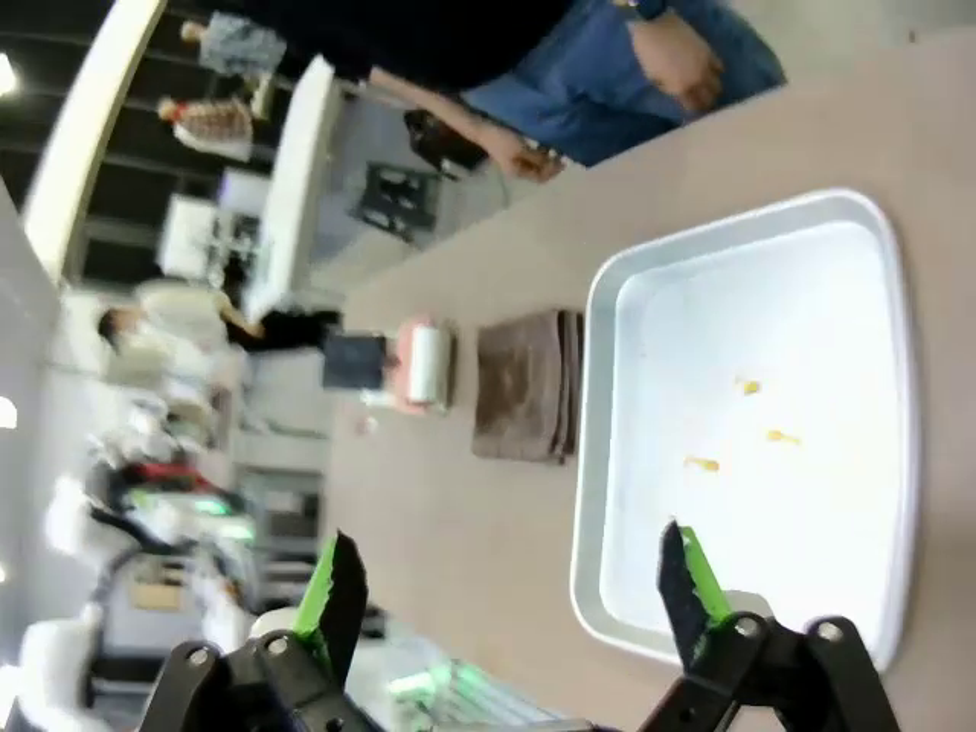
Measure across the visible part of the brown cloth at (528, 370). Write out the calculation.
Real size ≈ 16.3 cm
Opposite edges: (524, 459), (531, 315)
Size in the image = √((531 - 524)² + (459 - 315)²) = 144 px
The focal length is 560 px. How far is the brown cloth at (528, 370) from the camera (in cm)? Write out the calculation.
Distance from the camera = focal length × real size / size in the image = 560 × 16.3 / 144 = 63.4 cm
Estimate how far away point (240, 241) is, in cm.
509.7
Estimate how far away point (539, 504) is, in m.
0.59
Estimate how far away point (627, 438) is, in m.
0.50
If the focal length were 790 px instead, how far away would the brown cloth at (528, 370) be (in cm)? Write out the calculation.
Distance from the camera = focal length × real size / size in the image = 790 × 16.3 / 144 = 89.4 cm
